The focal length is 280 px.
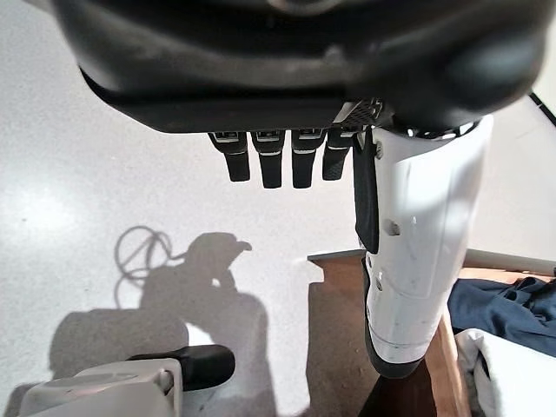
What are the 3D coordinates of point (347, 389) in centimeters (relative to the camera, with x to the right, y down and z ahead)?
(11.6, 34.4, 52.2)

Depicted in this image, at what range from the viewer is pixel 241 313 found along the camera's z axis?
520 mm

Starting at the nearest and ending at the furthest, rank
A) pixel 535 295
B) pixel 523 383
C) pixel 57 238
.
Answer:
pixel 523 383
pixel 535 295
pixel 57 238

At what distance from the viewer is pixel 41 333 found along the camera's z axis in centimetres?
42.5

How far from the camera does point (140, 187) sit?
1.790 ft

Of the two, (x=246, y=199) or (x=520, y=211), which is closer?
(x=246, y=199)

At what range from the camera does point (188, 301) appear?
0.500m

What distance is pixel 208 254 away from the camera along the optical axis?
0.542m

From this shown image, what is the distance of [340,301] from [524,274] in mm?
343

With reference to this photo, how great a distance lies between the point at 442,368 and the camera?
24.9 cm

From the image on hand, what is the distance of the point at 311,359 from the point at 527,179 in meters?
1.081

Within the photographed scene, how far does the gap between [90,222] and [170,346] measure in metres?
0.257

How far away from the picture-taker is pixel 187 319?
0.489 metres

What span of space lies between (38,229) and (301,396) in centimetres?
53.4

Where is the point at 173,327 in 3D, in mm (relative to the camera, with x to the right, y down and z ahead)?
(-190, 210, 478)

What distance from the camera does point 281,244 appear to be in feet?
1.979

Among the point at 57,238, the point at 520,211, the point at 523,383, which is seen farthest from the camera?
the point at 520,211

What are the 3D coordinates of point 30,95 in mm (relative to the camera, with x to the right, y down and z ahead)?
(-502, -215, 552)

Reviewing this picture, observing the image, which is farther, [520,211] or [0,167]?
[520,211]

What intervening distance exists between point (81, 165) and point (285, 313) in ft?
1.572

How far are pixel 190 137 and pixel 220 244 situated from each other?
0.249m

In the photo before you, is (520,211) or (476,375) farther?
(520,211)

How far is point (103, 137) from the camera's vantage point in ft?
1.844
